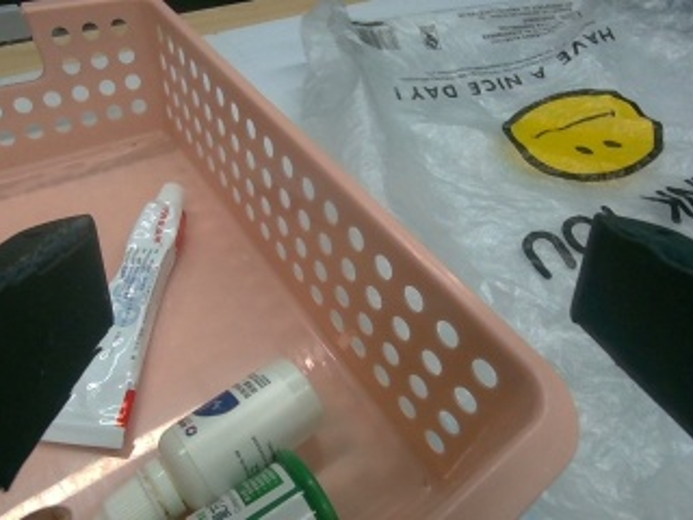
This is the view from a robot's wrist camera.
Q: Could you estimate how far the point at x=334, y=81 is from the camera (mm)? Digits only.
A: 362
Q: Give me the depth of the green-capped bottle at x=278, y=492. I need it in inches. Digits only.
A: 5.3
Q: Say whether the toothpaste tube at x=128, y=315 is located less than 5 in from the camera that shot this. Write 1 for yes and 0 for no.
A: 0
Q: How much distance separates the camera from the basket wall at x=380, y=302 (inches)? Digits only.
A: 6.5
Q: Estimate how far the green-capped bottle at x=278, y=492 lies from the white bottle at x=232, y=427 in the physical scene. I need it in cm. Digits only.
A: 2.7
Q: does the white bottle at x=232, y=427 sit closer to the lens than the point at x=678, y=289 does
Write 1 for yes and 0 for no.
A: 0
